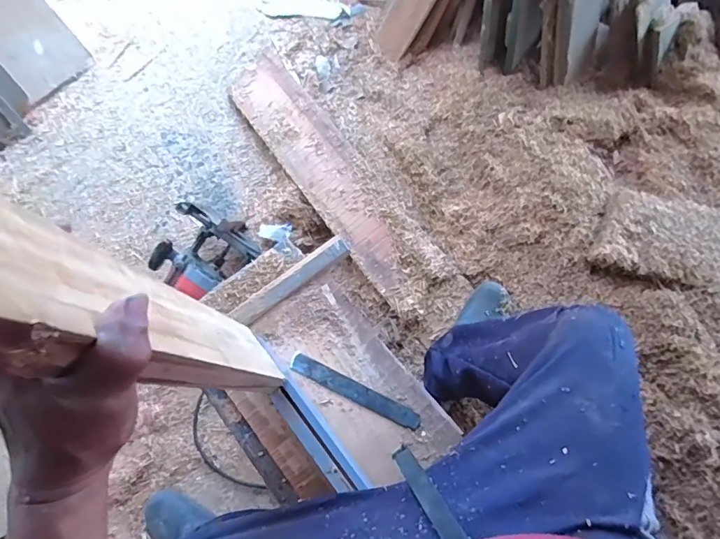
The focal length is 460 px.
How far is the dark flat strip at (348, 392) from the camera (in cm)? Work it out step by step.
Edge pixels: (291, 359), (420, 424)
Actual span ≈ 21.5 cm
Span in the image = √((420 − 291)² + (424 − 359)²) = 144 px
Depth = focal length × actual span ÷ span in the image = 460 × 21.5 ÷ 144 = 68.7 cm
